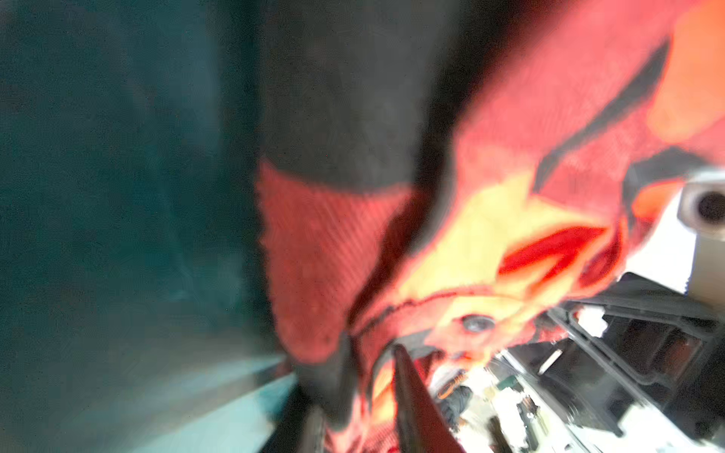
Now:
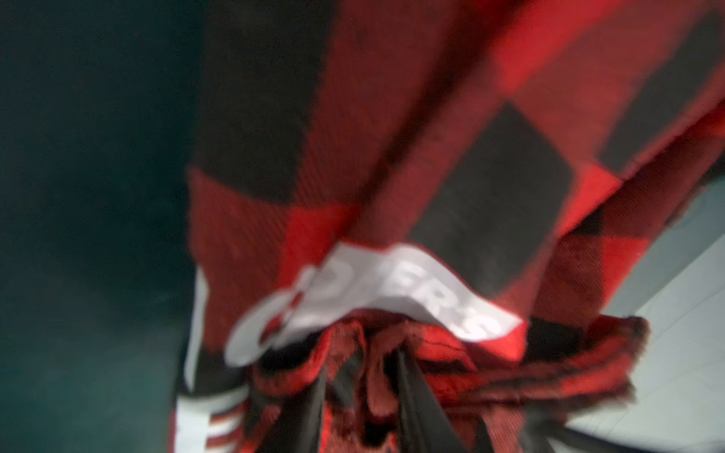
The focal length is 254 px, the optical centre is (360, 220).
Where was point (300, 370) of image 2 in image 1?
moved
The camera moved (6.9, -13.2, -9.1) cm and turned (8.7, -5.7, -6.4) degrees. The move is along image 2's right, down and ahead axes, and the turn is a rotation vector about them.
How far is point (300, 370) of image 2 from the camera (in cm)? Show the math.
In image 1: it moved, so can't triangulate
Depth ≈ 7.3 cm
